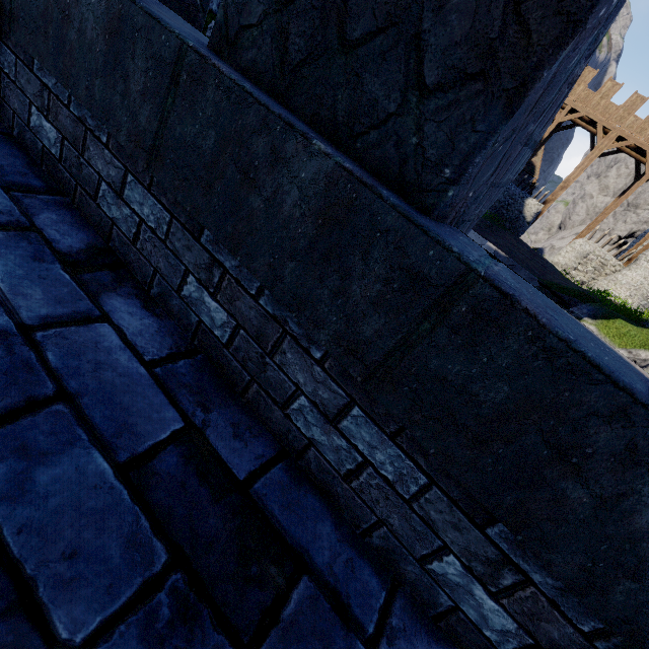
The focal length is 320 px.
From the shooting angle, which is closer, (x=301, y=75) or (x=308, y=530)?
(x=308, y=530)

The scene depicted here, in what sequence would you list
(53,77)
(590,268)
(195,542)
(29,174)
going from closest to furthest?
(195,542) < (53,77) < (29,174) < (590,268)

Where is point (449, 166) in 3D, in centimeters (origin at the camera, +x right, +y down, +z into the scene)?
(43, -54, 111)

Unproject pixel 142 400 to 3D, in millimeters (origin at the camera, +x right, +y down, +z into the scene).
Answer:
(-688, 286, 1227)

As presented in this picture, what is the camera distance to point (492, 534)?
1.03m

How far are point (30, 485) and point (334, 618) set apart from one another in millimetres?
979

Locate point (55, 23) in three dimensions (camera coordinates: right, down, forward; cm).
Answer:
(-131, -146, 158)

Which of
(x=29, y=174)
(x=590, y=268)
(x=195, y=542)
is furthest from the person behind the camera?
(x=590, y=268)

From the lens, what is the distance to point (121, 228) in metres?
1.67

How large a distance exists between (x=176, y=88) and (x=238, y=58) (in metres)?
0.35

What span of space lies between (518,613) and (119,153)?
95.4 inches

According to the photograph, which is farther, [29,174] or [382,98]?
[29,174]

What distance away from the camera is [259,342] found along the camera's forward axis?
1.36m

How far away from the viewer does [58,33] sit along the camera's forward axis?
62.2 inches

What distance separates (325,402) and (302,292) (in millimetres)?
428

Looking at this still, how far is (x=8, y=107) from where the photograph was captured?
198cm

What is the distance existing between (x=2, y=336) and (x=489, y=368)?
5.23 feet

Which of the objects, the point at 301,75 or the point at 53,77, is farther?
the point at 53,77

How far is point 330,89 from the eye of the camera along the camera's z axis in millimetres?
1262

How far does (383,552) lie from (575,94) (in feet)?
121

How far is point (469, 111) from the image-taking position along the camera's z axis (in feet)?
3.45

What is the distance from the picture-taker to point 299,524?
1.19 meters

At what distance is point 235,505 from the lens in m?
1.15
